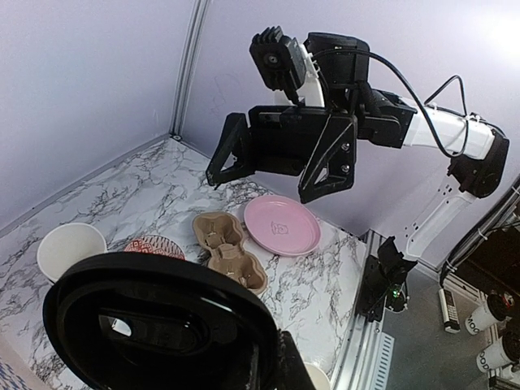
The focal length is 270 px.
1. A helper must lay a rope straight from the camera to one object. Which requires the longest rope, the pink lid @ (279, 223) or the smooth black plastic lid @ (193, 321)?
the pink lid
2. If you average the pixel positions of the cup @ (75, 241) and the smooth black plastic lid @ (193, 321), is the result to the left or right of the smooth black plastic lid @ (193, 321)?
left
3. Suppose I rotate this shot 90° clockwise to make it portrait. Will the cup @ (75, 241) sit higher or lower in the frame than the smooth black plastic lid @ (193, 321)?
higher
